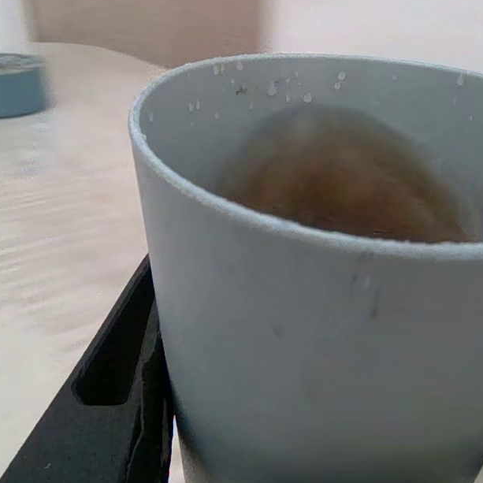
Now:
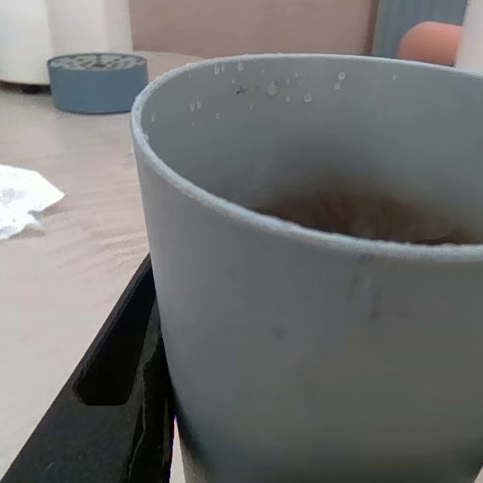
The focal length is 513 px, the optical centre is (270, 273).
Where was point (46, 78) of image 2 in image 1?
out of view
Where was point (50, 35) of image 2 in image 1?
out of view
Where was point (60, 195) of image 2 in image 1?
out of view
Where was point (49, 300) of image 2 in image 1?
out of view
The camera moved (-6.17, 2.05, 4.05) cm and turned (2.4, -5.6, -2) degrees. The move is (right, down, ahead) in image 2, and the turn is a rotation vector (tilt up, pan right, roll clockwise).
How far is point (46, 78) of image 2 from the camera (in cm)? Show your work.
In image 1: out of view, so can't triangulate
Estimated depth: about 68.9 cm
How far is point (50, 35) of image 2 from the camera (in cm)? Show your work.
In image 1: out of view, so can't triangulate
Estimated depth: about 64.9 cm
